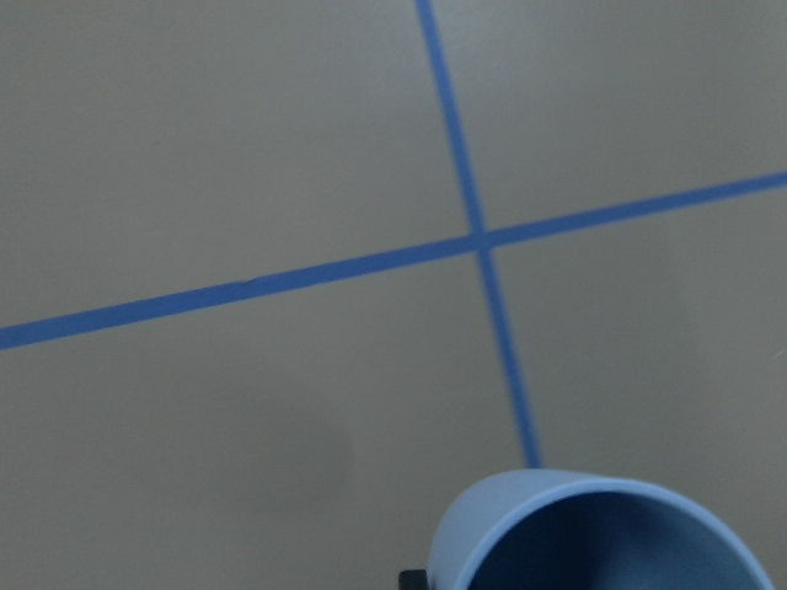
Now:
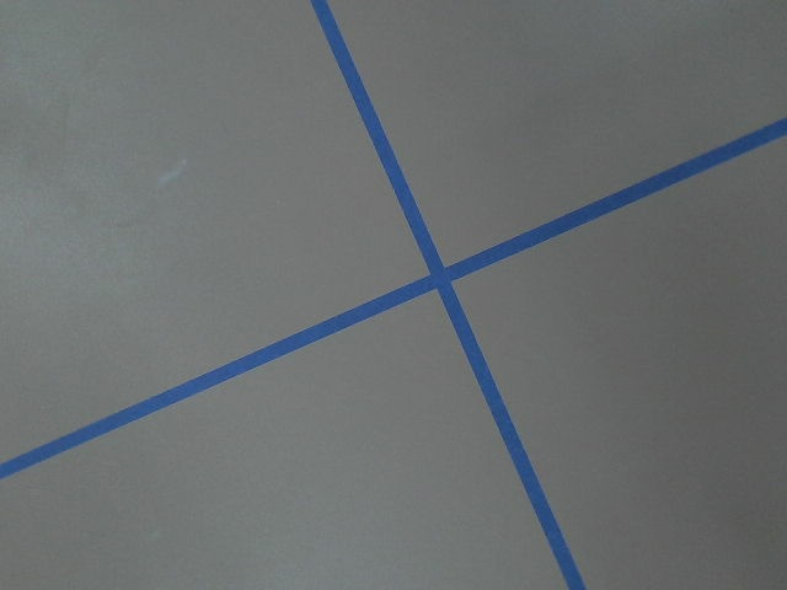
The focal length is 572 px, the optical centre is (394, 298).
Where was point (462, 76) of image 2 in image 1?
out of view
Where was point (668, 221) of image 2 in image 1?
[55, 380]
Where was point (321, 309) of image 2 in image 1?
out of view
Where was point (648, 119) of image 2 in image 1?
[55, 234]
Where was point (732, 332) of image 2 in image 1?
[120, 549]
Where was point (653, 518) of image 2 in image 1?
out of view
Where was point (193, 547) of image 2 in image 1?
out of view
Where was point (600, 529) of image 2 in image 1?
out of view
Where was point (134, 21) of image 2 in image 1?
out of view
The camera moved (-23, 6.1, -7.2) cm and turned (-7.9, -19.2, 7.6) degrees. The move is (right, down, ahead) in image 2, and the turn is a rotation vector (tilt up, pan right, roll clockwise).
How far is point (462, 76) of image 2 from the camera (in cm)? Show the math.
In image 1: out of view, so can't triangulate
Depth by eye ≈ 37.8 cm
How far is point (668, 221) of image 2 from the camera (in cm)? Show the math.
In image 1: (55, 380)
Lens distortion: small
With the camera's turn undone = (55, 380) rotated by (7.9, 19.2, -7.6) degrees = (287, 322)
Disparity in x = 287 − 668 = -381 px
Pixels from centre = 287 − 394 = -107 px
Depth = (focal length × move right − pixels from centre × move ahead) / disparity = (572 × (-23) − (-107) × (-7.2)) / (-381) = (-13156 − 770.4) / (-381) = -13926.4 / (-381) = 36.6 cm
